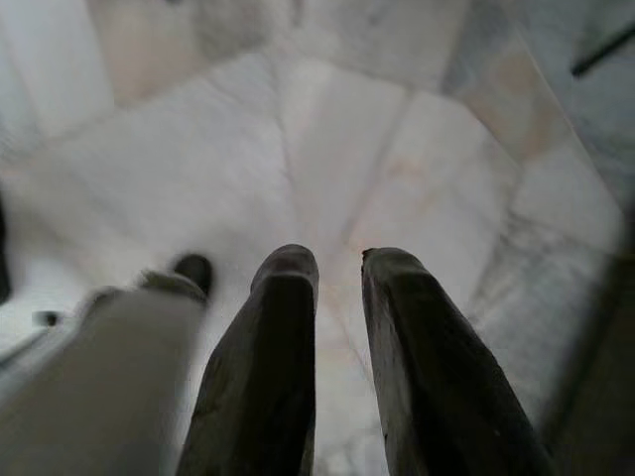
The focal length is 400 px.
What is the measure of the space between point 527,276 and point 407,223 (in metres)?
0.239

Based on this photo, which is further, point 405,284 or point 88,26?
point 88,26

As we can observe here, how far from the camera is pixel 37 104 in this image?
56.0cm

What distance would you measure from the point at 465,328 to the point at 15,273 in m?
0.681

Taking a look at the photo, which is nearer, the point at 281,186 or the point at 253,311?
the point at 253,311

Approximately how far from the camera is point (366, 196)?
633mm

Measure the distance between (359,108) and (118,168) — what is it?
37.1 centimetres

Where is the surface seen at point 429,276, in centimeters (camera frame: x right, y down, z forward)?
(2.1, 0.9, 7.6)

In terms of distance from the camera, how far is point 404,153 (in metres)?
0.636

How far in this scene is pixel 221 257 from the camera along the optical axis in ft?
2.002

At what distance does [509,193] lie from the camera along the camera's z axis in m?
0.669

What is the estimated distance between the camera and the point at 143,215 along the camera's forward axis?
1.943 feet

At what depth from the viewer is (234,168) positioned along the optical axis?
0.604m

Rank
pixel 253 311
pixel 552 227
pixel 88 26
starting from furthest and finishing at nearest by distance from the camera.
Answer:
pixel 552 227, pixel 88 26, pixel 253 311

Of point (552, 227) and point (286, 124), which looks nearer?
point (286, 124)

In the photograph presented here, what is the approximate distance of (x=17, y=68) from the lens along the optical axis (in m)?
0.553

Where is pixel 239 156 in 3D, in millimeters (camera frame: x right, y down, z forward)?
(-118, -110, 603)

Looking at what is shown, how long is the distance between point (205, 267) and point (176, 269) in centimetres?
4.4

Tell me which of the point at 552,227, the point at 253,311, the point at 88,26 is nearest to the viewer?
the point at 253,311

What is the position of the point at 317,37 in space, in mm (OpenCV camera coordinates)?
(0, -289, 603)

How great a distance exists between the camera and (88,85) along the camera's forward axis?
56.7 cm

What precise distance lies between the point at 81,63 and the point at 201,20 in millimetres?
180

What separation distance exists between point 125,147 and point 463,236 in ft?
1.783
